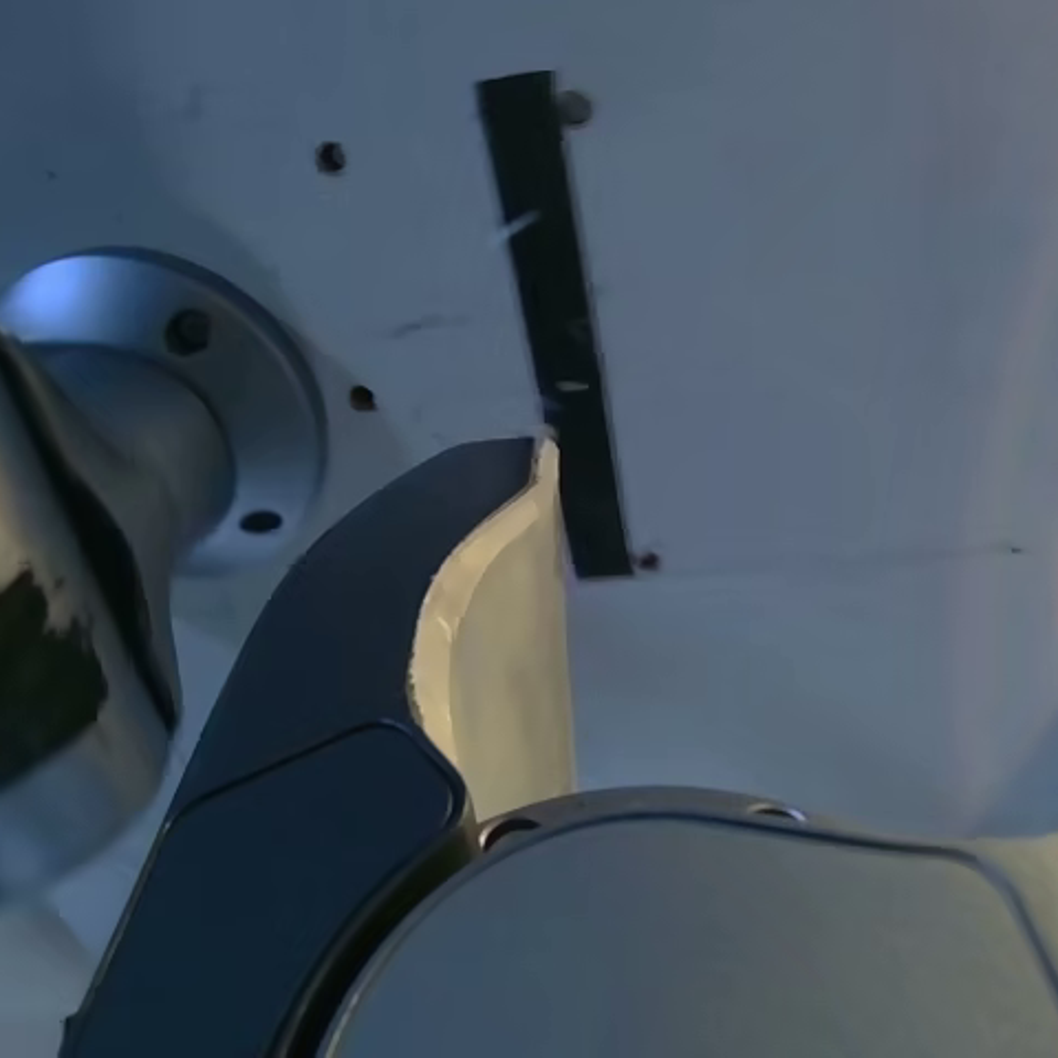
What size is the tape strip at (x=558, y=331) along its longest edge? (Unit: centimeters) 15.0 cm
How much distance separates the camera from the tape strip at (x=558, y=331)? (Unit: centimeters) 24.3 cm
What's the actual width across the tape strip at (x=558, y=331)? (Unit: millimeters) 18 mm
